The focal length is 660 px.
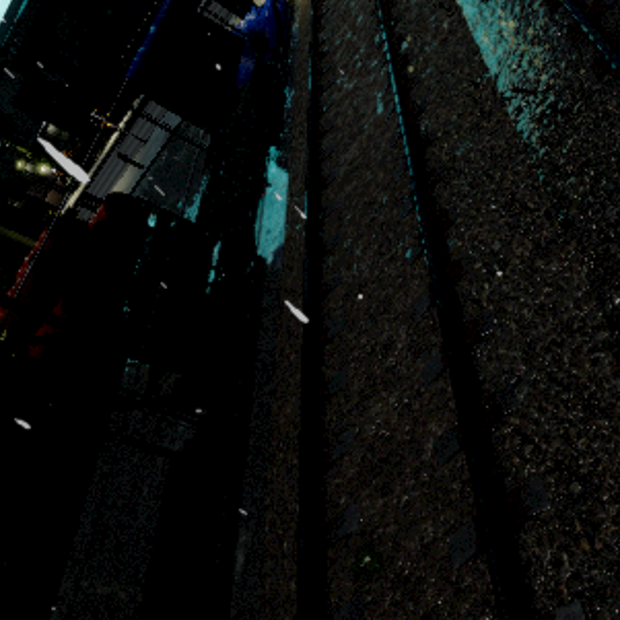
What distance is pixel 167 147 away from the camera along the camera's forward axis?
88.5 feet

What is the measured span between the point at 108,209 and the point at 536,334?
6.90 metres

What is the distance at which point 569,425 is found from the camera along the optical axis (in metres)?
4.13

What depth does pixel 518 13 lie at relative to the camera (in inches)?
276

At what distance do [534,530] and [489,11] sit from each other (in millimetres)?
6276

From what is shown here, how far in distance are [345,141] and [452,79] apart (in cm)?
250

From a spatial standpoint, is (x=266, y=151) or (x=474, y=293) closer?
(x=474, y=293)

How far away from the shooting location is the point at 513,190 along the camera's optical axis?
593 cm

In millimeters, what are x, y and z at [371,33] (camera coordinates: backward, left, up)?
(-11048, -1072, 4904)

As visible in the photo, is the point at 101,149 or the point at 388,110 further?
the point at 101,149

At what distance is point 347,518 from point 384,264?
2.64 metres

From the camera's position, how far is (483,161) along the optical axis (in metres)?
6.51

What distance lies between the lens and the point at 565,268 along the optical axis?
5.03 meters

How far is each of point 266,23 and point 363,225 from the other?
1517cm

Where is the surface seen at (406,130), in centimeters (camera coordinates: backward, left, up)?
(-774, -118, 219)

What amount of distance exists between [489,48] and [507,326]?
4.04 metres

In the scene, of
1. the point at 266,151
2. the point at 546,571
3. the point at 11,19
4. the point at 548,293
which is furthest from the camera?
the point at 11,19

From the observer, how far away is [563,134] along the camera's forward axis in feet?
18.3

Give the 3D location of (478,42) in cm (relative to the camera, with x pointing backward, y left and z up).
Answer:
(-778, -214, 340)

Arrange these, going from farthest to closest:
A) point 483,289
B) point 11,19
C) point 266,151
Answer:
point 11,19
point 266,151
point 483,289

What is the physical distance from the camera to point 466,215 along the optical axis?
6305 mm

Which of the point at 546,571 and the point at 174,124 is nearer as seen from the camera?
the point at 546,571

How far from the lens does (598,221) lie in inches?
192
